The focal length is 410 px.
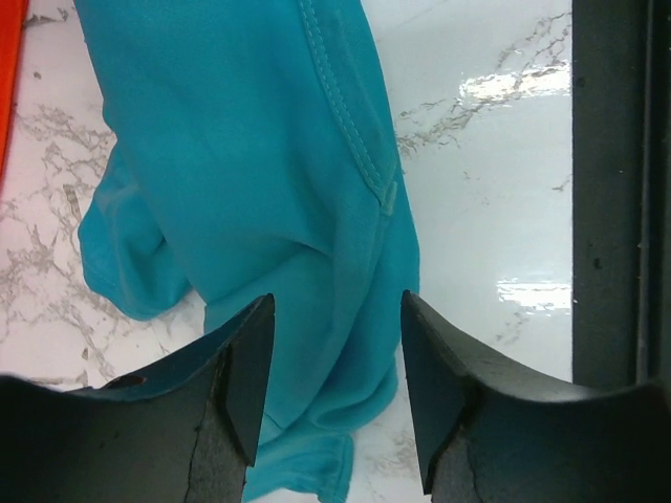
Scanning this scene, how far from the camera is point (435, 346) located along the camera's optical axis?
0.320ft

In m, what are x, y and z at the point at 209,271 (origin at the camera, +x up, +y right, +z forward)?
(-0.009, -0.063, 0.195)

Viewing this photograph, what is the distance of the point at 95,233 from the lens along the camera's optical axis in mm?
236

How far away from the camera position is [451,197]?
7.96 inches

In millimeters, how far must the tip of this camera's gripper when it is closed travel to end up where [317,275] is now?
41

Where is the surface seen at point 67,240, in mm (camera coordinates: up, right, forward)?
(9, -188, 279)

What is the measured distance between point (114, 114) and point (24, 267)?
0.193 meters

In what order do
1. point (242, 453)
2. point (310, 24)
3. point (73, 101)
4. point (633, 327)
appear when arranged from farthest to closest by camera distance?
point (73, 101), point (633, 327), point (310, 24), point (242, 453)

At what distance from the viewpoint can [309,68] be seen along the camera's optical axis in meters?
0.150

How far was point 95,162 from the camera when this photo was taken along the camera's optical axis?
264 mm

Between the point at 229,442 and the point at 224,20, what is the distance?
0.141 m

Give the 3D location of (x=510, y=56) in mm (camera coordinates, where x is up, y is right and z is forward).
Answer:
(91, 77, 187)

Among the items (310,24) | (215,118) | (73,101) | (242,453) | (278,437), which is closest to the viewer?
(242,453)

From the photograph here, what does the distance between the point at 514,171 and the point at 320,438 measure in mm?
170

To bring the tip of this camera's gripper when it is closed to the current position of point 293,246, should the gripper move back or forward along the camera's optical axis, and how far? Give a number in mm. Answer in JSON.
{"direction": "forward", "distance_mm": 38}

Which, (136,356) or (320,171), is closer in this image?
(320,171)

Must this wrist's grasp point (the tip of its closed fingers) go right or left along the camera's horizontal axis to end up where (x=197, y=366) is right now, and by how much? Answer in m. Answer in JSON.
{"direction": "left", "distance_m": 0.028}

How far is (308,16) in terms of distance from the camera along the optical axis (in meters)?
0.146

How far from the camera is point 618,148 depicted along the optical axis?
0.597 feet

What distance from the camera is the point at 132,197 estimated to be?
0.202m

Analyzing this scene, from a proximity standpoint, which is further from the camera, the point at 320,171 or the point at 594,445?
the point at 320,171

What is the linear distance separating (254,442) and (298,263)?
8.9 cm

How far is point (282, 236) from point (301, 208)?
16mm

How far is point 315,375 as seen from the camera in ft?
0.626

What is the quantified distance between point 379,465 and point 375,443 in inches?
0.52

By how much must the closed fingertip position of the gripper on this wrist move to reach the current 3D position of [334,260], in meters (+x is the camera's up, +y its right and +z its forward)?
(0.015, -0.001, 0.023)
